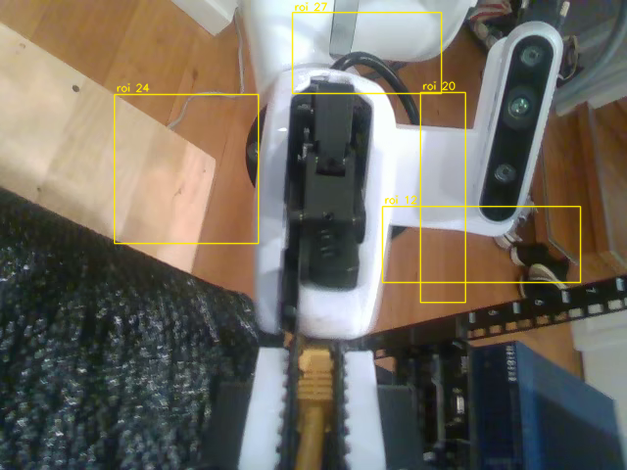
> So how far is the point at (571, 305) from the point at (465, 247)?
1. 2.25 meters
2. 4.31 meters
1. 2.25 meters
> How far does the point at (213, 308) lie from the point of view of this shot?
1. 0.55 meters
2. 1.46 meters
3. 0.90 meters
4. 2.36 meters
1. 0.55 meters
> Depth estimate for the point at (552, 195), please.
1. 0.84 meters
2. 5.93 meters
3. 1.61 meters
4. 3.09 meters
4. 3.09 meters
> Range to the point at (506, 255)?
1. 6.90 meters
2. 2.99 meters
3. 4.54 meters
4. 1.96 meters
2. 2.99 meters
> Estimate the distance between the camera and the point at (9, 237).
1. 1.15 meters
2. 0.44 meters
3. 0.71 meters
2. 0.44 meters
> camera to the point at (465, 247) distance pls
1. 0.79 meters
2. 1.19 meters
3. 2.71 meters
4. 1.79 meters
3. 2.71 meters
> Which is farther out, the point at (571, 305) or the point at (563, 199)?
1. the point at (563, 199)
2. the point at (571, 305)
1. the point at (563, 199)
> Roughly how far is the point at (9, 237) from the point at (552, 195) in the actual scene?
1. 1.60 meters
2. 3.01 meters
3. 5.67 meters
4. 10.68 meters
2. 3.01 meters
